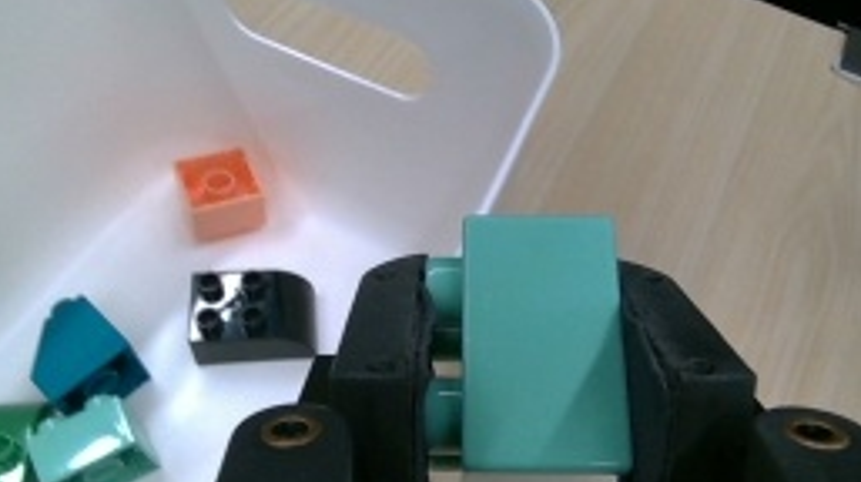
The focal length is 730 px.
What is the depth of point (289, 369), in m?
0.293
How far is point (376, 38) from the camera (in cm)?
41.3
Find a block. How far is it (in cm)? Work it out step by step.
Location: (222, 189)
Edge pixels: (212, 155), (234, 232)
Apparent size = sqrt((234 - 212)^2 + (232 - 155)^2) = 80 px
Real size ≈ 3.6 cm
Depth = focal length * real size / apparent size = 730 * 3.6 / 80 = 32.9 cm
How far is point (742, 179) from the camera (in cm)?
38.6
